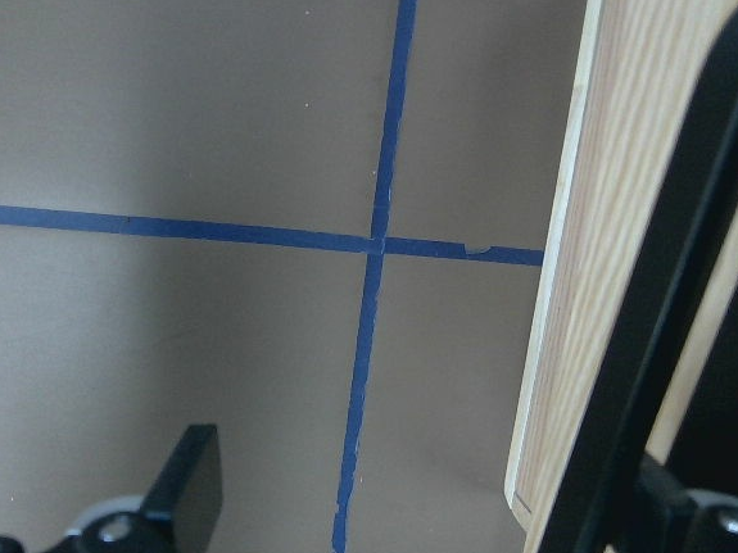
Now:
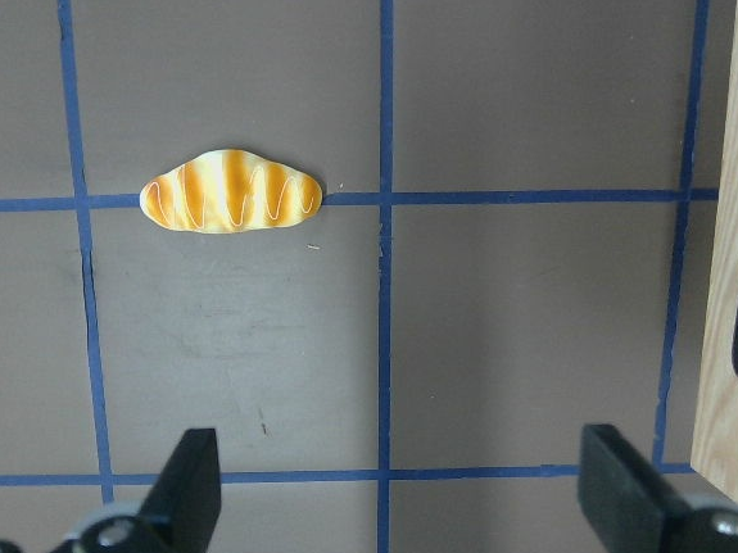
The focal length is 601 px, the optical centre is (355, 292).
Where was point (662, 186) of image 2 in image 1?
[347, 231]
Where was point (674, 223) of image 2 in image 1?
[362, 282]
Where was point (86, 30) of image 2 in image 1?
out of view
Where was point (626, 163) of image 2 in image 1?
[298, 193]
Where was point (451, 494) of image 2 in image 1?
out of view
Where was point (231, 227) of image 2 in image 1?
out of view
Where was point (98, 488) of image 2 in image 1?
out of view
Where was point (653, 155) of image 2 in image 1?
[336, 187]
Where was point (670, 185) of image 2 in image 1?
[358, 230]
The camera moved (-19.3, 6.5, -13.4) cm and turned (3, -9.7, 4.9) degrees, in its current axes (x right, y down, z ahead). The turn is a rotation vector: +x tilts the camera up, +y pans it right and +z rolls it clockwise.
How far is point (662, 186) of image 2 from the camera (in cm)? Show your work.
In image 1: (347, 231)
Lens distortion: small
Corrected for the turn = (347, 231) rotated by (-3, 9.7, -4.9) degrees = (445, 259)
Shift in x = 445 - 662 = -217 px
Pixels from centre = 445 - 355 = 90 px
Depth = (focal length * move right - pixels from centre * move ahead) / shift = (601 * (-19.3) - 90 * (-13.4)) / (-217) = (-11599.3 - (-1206)) / (-217) = -10393.3 / (-217) = 47.9 cm
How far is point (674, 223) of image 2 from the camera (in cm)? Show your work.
In image 1: (362, 282)
Lens distortion: small
Corrected for the turn = (362, 282) rotated by (-3, 9.7, -4.9) degrees = (465, 309)
Shift in x = 465 - 674 = -209 px
Pixels from centre = 465 - 355 = 110 px
Depth = (focal length * move right - pixels from centre * move ahead) / shift = (601 * (-19.3) - 110 * (-13.4)) / (-209) = (-11599.3 - (-1474)) / (-209) = -10125.3 / (-209) = 48.4 cm
